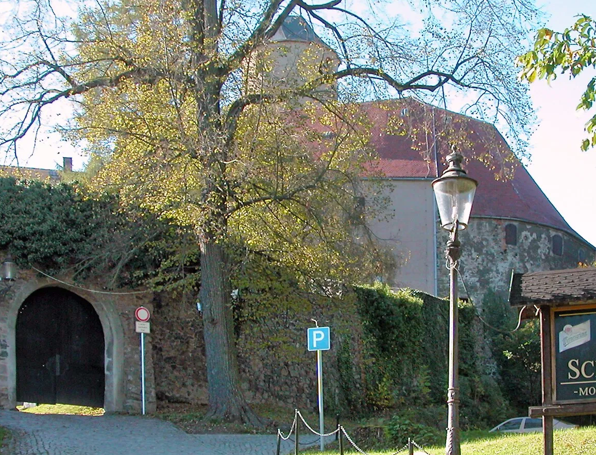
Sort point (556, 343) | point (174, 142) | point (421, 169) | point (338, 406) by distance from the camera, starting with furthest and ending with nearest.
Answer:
1. point (421, 169)
2. point (338, 406)
3. point (174, 142)
4. point (556, 343)

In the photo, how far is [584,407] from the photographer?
30.9 ft

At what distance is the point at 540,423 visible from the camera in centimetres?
2647

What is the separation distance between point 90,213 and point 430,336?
14524 mm

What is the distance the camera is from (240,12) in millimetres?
21188

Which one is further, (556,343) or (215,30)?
(215,30)

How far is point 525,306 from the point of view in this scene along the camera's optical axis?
9.99 meters

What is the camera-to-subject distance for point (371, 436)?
59.4ft

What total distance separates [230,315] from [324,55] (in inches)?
259

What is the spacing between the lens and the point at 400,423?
696 inches

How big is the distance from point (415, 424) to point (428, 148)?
6.09 meters

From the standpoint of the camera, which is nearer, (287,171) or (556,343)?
(556,343)

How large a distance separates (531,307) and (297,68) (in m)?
11.5

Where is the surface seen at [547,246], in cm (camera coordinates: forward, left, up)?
(4593, -1241, -95)

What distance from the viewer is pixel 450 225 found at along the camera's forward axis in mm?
9871

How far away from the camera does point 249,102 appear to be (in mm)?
20604

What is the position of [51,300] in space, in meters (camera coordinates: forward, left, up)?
(24.71, 6.41, -1.90)

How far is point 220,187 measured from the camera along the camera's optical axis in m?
19.9

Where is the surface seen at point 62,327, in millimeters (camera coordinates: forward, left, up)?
(24793, 6165, -2635)

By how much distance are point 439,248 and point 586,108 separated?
1340 inches

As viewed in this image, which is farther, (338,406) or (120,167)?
(338,406)

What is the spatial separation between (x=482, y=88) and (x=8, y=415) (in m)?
12.8

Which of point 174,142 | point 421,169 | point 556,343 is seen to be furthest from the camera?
point 421,169
